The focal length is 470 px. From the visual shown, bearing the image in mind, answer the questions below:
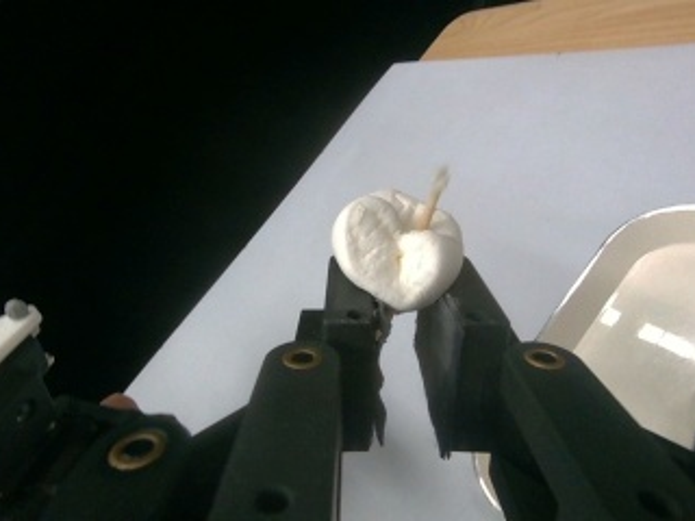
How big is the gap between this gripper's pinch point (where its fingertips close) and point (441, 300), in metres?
0.03

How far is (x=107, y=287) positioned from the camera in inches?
34.06

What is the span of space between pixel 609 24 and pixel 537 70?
0.226ft

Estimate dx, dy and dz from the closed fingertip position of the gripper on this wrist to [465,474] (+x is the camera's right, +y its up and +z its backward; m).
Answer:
(0.044, -0.087, -0.098)

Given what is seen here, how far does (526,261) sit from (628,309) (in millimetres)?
59

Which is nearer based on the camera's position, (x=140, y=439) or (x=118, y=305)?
(x=140, y=439)

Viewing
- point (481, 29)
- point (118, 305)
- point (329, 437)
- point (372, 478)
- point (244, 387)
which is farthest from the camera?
point (118, 305)

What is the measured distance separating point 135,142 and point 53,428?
2.353 ft

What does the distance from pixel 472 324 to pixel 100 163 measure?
0.86 metres

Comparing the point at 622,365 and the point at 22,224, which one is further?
the point at 22,224

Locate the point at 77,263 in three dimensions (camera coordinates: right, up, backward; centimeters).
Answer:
(-48.6, -0.6, -84.4)

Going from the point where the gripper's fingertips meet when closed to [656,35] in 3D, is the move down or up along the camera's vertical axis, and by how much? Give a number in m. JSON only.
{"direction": "up", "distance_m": 0.159}

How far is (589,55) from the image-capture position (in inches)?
12.36

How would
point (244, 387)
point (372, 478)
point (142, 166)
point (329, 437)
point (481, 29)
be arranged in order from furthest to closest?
point (142, 166), point (481, 29), point (244, 387), point (372, 478), point (329, 437)

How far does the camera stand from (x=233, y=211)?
2.791 feet

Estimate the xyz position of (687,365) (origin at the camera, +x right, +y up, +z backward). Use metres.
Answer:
(0.131, -0.040, -0.179)

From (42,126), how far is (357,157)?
625 mm

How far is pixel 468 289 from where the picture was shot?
8.7 cm

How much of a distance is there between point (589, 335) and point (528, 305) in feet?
0.12

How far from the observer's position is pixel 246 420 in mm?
59

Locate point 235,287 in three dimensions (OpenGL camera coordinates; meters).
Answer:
(-0.103, -0.025, -0.436)

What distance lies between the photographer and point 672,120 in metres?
0.25

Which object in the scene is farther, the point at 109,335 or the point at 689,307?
the point at 109,335

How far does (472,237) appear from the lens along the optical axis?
0.29 metres

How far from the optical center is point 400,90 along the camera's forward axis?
45.1 cm

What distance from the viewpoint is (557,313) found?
205mm

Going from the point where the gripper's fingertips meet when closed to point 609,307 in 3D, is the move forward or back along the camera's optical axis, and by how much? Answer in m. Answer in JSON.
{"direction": "forward", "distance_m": 0.097}
